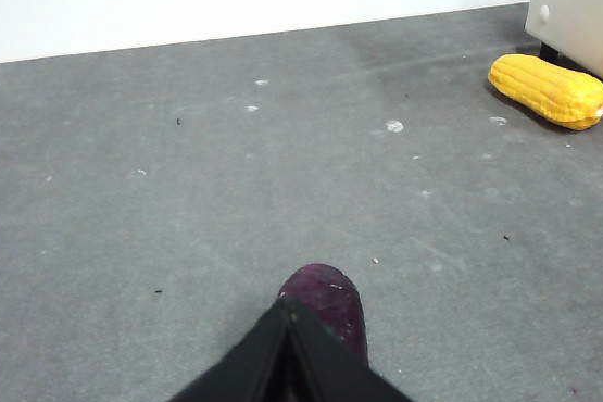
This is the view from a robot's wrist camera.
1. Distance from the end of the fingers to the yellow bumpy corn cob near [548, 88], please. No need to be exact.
39 cm.
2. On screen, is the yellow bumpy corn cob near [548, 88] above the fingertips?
Yes.
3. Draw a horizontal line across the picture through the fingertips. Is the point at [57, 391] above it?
No.
